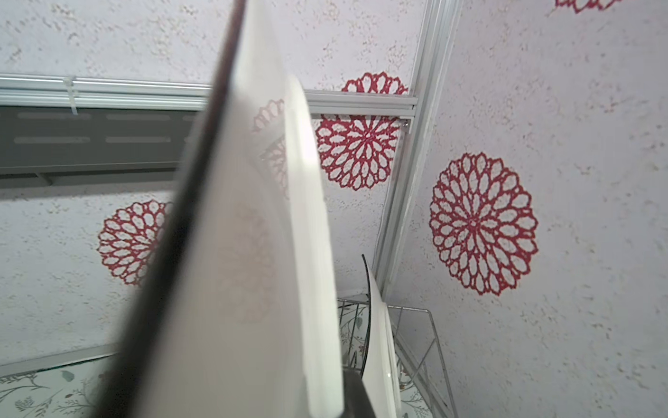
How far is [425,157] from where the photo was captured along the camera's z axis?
2.011 feet

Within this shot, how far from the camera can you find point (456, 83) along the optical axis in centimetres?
52.6

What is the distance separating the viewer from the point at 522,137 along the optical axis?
430 millimetres

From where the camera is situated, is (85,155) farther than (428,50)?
No

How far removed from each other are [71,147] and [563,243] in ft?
1.929

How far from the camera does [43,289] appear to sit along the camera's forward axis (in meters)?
0.498

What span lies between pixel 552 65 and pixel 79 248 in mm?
709

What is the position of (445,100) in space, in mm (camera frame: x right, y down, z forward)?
(190, -174, 552)

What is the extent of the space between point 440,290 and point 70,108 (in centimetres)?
62.6

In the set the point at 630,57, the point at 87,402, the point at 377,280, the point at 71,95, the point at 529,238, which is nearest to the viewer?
the point at 630,57

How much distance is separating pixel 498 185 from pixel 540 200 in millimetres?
64

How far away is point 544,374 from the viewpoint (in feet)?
1.413

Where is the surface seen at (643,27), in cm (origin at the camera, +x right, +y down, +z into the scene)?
(29.0, -16.0, 31.0)

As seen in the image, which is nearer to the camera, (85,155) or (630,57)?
(630,57)

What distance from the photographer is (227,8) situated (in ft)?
1.377

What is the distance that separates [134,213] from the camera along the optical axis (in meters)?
0.501

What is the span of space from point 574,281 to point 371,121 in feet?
1.224

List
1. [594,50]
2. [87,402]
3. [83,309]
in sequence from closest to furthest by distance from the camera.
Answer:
[594,50]
[87,402]
[83,309]

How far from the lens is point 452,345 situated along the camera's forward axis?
1.917ft

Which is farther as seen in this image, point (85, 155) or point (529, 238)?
point (529, 238)

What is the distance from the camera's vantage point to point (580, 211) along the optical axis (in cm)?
37.4

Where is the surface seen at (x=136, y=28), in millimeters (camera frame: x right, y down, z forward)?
(-251, -214, 392)

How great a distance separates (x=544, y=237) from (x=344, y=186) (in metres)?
0.337
